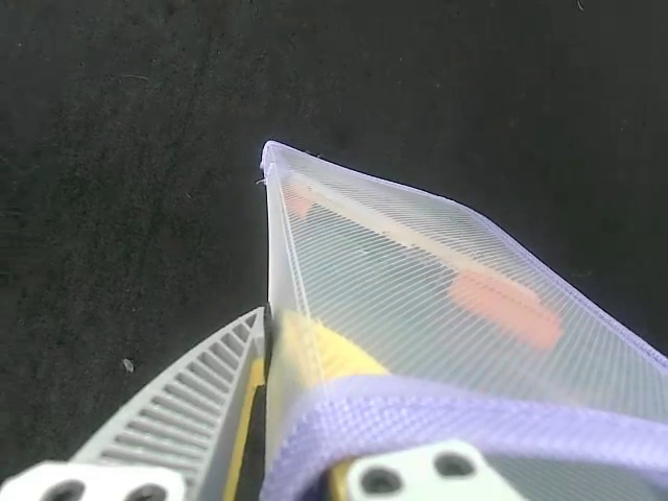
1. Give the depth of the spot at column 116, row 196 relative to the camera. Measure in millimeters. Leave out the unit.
254
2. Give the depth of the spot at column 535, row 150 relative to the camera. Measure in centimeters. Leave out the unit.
29.0
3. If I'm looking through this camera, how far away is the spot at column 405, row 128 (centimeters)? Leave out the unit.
27.8
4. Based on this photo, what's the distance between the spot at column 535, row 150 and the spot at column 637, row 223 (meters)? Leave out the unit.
0.082
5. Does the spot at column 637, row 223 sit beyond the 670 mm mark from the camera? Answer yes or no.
No
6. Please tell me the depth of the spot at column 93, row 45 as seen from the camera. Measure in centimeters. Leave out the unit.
25.2
